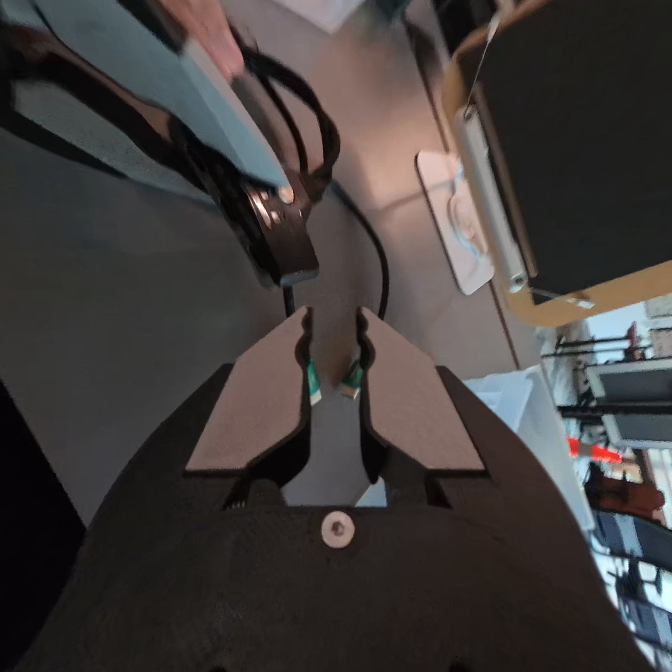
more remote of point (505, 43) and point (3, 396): point (505, 43)
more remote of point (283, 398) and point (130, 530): point (283, 398)
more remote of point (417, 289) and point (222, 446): point (417, 289)
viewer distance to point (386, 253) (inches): 13
